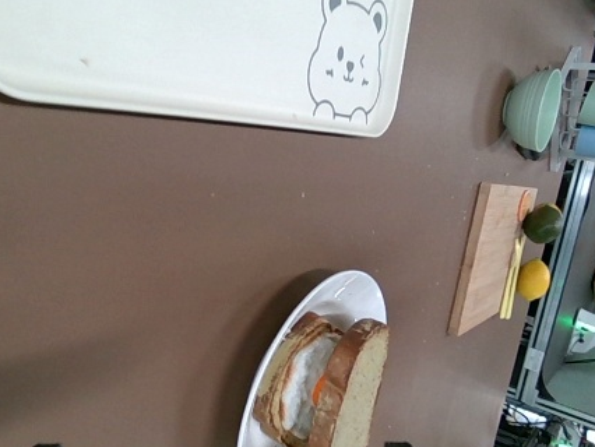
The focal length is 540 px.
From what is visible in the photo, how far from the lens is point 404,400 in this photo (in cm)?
74.3

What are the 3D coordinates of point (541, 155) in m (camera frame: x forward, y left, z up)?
(1.118, -0.484, 0.134)

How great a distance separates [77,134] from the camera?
0.837 feet

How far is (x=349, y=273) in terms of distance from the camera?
1.448 feet

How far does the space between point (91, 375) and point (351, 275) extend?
0.748ft

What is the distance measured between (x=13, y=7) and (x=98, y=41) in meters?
0.042

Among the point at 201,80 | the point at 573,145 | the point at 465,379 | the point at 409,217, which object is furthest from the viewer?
the point at 573,145

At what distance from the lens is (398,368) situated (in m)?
0.700

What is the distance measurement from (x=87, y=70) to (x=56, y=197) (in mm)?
62

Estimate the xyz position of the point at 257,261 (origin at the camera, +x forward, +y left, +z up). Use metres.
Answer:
(0.397, 0.030, -0.028)

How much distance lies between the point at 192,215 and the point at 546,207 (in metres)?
0.888

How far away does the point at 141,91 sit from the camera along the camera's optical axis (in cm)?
27.9

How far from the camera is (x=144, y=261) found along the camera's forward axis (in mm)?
306

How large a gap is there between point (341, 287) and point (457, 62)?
341mm

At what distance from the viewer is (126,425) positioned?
318 mm

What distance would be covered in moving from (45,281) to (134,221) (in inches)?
2.33

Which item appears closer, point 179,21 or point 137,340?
point 179,21

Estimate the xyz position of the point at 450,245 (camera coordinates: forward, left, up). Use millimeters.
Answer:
(769, -212, -31)

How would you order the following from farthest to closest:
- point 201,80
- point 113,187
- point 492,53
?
point 492,53 → point 201,80 → point 113,187

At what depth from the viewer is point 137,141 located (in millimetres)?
286

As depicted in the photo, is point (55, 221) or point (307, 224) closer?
point (55, 221)

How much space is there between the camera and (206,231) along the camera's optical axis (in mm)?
344

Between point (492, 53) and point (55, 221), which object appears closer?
point (55, 221)
